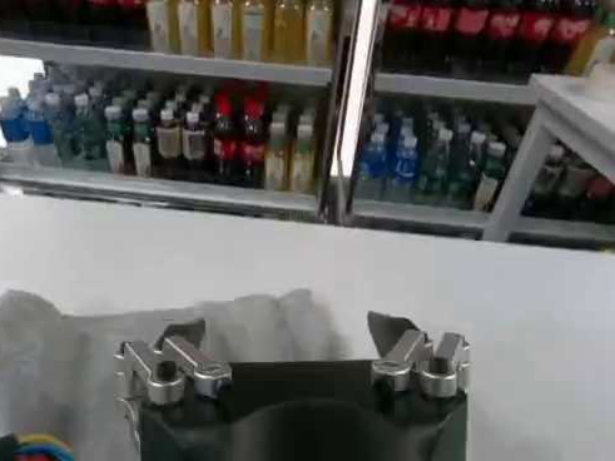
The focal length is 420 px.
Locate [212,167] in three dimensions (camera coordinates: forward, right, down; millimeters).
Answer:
(1124, -262, -173)

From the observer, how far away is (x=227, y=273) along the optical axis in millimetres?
261

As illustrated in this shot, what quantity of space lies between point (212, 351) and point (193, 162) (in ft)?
3.15

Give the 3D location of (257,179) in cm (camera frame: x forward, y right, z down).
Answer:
(113.4, -13.9, -13.8)

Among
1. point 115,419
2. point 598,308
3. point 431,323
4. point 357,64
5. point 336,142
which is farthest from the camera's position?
point 336,142

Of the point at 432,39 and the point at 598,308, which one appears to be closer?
the point at 598,308

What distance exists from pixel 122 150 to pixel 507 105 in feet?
3.54

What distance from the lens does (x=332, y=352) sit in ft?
0.72

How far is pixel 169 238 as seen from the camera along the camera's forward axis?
0.931 ft

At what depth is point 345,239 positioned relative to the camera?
0.30 metres

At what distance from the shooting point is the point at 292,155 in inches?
42.88

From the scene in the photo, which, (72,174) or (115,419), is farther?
(72,174)

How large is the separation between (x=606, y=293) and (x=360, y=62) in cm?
68.7

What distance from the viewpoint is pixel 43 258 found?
252mm

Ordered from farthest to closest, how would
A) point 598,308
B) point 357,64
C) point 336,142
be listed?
1. point 336,142
2. point 357,64
3. point 598,308

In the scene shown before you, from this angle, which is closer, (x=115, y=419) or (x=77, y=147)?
(x=115, y=419)

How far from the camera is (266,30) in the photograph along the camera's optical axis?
94.4 centimetres

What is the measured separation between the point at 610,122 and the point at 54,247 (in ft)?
2.36

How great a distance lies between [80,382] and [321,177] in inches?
35.62

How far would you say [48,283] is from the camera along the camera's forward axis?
23.6 centimetres

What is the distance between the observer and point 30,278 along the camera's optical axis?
9.35 inches

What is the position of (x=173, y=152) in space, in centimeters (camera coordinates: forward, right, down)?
(108.8, -35.9, -20.9)

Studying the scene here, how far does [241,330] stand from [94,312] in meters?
0.08
